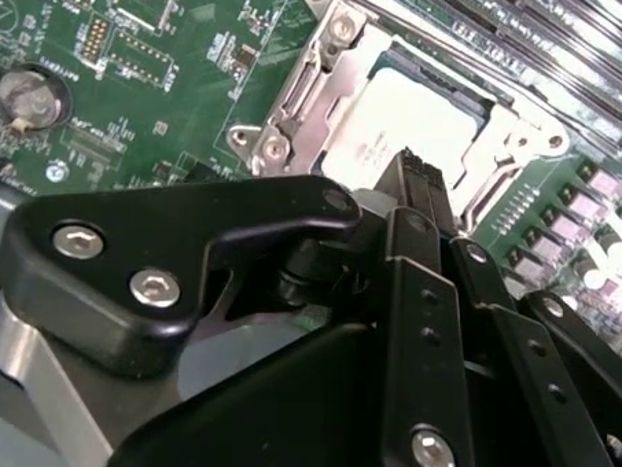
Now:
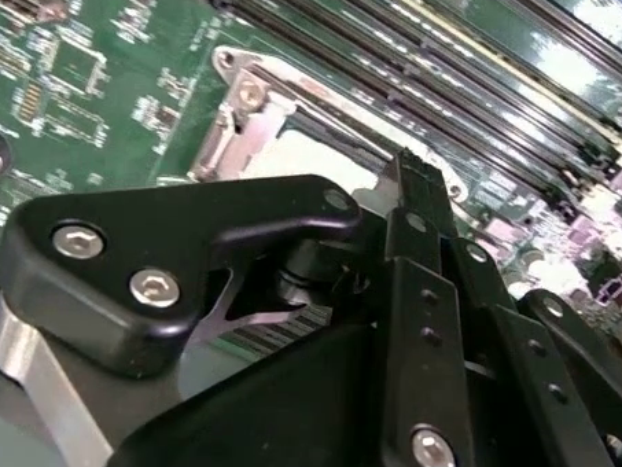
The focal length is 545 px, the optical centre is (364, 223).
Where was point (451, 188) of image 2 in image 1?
[550, 141]
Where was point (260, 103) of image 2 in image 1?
[353, 38]
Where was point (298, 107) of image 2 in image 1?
[394, 43]
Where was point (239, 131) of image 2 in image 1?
[326, 70]
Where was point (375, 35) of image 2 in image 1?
out of view
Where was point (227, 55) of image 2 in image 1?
out of view
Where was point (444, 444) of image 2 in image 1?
on the gripper
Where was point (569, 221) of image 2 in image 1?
out of view
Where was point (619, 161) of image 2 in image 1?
out of view
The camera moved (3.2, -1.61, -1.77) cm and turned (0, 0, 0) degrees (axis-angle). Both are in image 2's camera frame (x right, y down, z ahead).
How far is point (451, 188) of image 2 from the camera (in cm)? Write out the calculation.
In image 1: (550, 141)
Lens distortion: small
With the camera's turn undone = (550, 141) rotated by (0, 0, 0) degrees = (550, 141)
Parallax in x = 550 − 451 = 99 px
Pixels from centre = 550 − 364 = 186 px
Depth = (focal length × move right − pixels from centre × move ahead) / parallax = (545 × 3.2 − 186 × (-1.77)) / 99 = (1744 − (-329.22)) / 99 = 2073.22 / 99 = 20.9 cm
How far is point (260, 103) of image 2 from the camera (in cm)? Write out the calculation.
In image 1: (353, 38)
Lens distortion: small
With the camera's turn undone = (353, 38) rotated by (0, 0, 0) degrees = (353, 38)
Parallax in x = 353 − 260 = 93 px
Pixels from centre = 353 − 364 = -11 px
Depth = (focal length × move right − pixels from centre × move ahead) / parallax = (545 × 3.2 − (-11) × (-1.77)) / 93 = (1744 − 19.47) / 93 = 1724.53 / 93 = 18.5 cm
